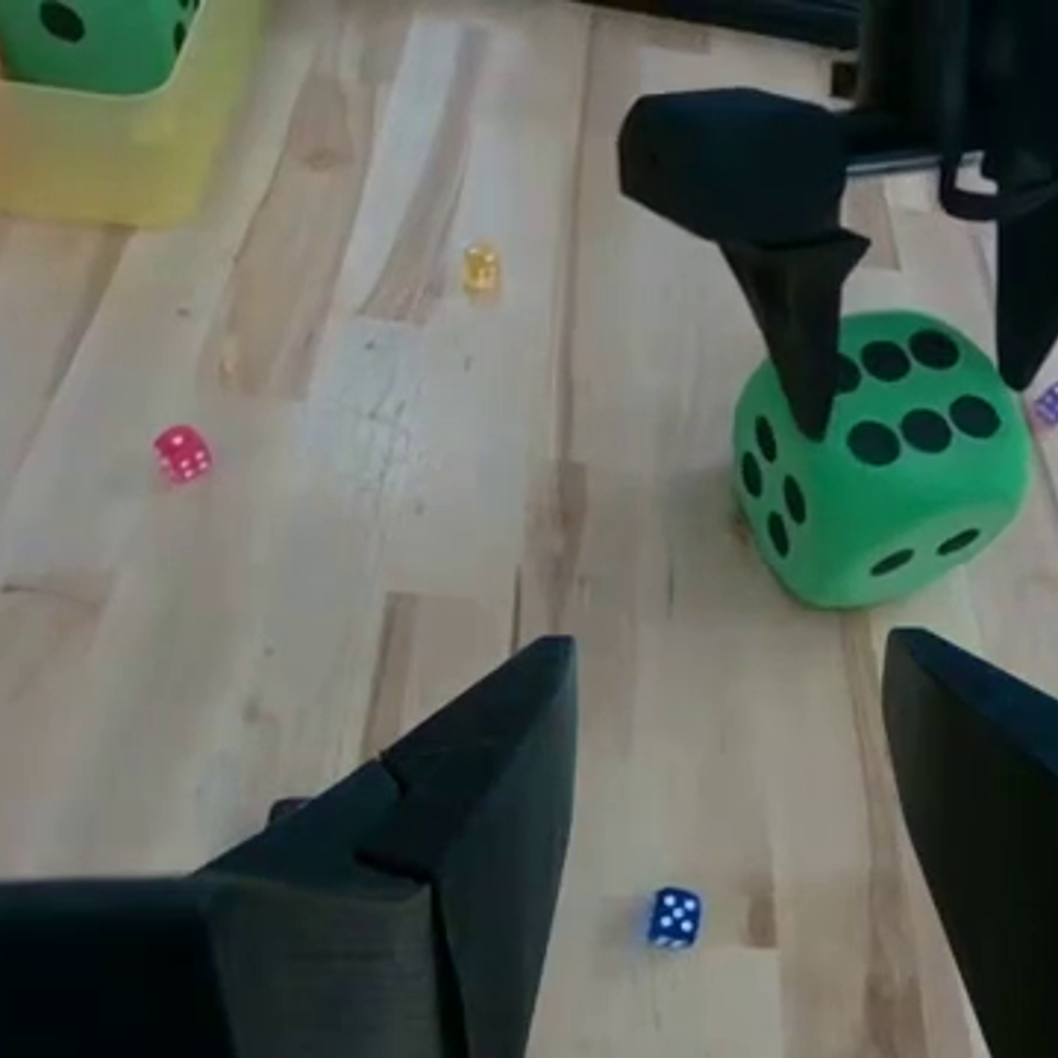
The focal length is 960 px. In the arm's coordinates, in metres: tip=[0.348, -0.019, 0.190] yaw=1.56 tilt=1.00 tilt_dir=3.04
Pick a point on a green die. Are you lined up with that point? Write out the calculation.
Green die: pixel (883, 501)
Where the gripper would land, going straight down: (598, 1009)
Gap right in the picture: about 0.078 m
Gap up in the picture: about 0.135 m
Picture right, in the arm's axes = (cos(yaw), sin(yaw)) = (cos(1.56), sin(1.56)) = (0.011, 1.000)
Picture up, in the arm's axes = (-sin(yaw), cos(yaw)) = (-1.000, 0.011)
Move = gap right * picture right + gap up * picture up = 0.078 * (0.011, 1.000) + 0.135 * (-1.000, 0.011) = (-0.134, 0.079) m
Goal = tip + move = (0.348, -0.019) + (-0.134, 0.079) = (0.214, 0.060) m
Length of the move = sqrt((-0.134)^2 + 0.079^2) = 0.156 m
Lined up (within 0.02 m)? 0.156 >= 0.02, so no
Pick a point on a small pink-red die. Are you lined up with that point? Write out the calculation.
Small pink-red die: pixel (183, 451)
Where the gripper would land, going straight down: (598, 1009)
Gap right in the picture: about -0.155 m
Gap up in the picture: about 0.169 m
Picture right, in the arm's axes = (cos(yaw), sin(yaw)) = (cos(1.56), sin(1.56)) = (0.011, 1.000)
Picture up, in the arm's axes = (-sin(yaw), cos(yaw)) = (-1.000, 0.011)
Move = gap right * picture right + gap up * picture up = -0.155 * (0.011, 1.000) + 0.169 * (-1.000, 0.011) = (-0.171, -0.153) m
Goal = tip + move = (0.348, -0.019) + (-0.171, -0.153) = (0.177, -0.172) m
Length of the move = sqrt((-0.171)^2 + (-0.153)^2) = 0.229 m
Lined up (within 0.02 m)? 0.229 >= 0.02, so no
